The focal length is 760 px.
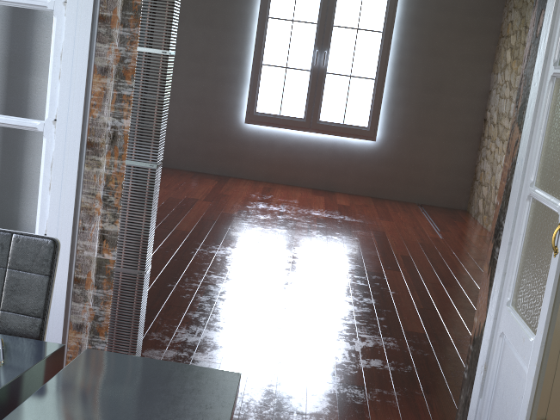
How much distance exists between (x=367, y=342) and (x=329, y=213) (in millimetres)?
3643

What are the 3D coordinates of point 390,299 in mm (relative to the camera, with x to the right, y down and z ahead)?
(747, 611, 5252)

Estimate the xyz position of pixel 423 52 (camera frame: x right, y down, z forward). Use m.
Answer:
(1.68, -1.86, 8.97)

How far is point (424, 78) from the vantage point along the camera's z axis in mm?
9031

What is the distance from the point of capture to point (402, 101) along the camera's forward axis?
9093mm

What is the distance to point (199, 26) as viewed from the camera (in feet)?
29.6

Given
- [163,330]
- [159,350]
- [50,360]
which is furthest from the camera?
[163,330]

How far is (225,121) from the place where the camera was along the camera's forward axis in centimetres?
923

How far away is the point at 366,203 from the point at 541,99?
604cm

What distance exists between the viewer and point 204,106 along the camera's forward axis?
30.2 feet

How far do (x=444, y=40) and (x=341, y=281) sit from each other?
447 centimetres

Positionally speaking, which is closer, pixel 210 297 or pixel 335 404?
pixel 335 404

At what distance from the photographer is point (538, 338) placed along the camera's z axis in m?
2.47

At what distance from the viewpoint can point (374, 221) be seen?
7.84m

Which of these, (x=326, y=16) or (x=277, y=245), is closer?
(x=277, y=245)

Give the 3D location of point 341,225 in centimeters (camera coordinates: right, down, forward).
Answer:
(59, 14, 744)

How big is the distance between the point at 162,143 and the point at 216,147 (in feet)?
21.7

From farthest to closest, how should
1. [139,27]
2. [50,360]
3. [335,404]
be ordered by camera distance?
[335,404], [139,27], [50,360]

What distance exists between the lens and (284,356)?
4.00m

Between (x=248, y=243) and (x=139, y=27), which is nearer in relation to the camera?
(x=139, y=27)

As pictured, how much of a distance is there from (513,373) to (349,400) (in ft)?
3.46

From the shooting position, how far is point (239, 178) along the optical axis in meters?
9.31

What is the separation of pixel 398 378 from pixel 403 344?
20.1 inches
